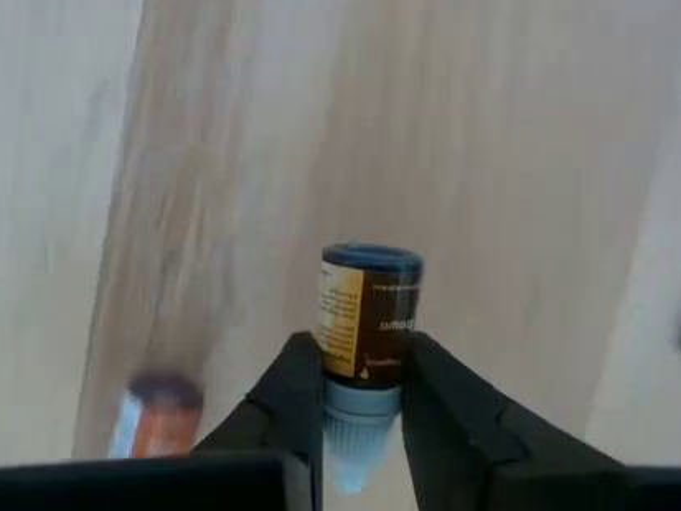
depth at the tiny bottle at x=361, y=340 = 9.1 centimetres
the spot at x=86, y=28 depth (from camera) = 11.9 centimetres
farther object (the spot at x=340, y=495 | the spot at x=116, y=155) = the spot at x=340, y=495
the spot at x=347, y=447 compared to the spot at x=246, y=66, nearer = the spot at x=347, y=447
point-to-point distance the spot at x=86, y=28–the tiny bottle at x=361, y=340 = 9.5 centimetres
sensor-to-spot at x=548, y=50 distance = 14.0 centimetres
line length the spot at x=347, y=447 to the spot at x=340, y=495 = 6.1 centimetres
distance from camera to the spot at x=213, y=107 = 12.7 centimetres
